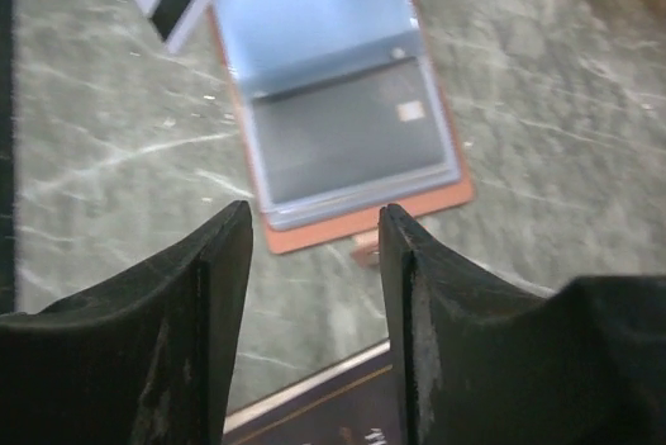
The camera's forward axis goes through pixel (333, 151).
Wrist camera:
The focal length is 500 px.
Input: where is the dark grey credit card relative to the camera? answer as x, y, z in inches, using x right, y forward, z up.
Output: (0.3, 9.5, 0.1)
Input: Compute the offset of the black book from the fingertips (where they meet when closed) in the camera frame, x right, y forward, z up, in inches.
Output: (-0.3, 3.0, -4.2)
